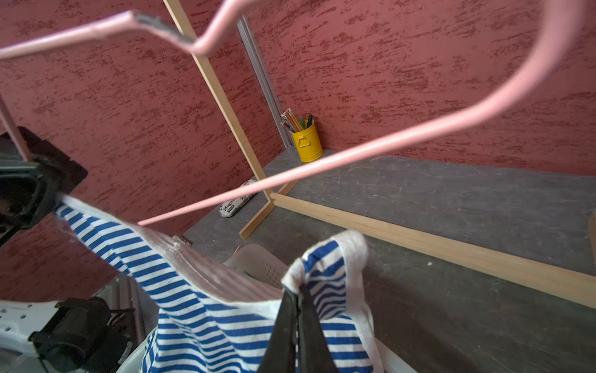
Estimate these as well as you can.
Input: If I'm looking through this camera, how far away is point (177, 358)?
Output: Relative to the camera, point (177, 358) sits at a depth of 21.2 cm.
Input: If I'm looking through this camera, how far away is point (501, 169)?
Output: Relative to the camera, point (501, 169) sits at a depth of 44.0 cm.
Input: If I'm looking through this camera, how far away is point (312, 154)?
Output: Relative to the camera, point (312, 154) sits at a depth of 75.8 cm.
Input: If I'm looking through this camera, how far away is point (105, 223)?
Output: Relative to the camera, point (105, 223) sits at a depth of 16.6 cm.
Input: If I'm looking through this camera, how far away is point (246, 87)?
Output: Relative to the camera, point (246, 87) sits at a depth of 81.5 cm.
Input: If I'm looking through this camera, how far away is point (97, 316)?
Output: Relative to the camera, point (97, 316) sits at a depth of 37.5 cm.
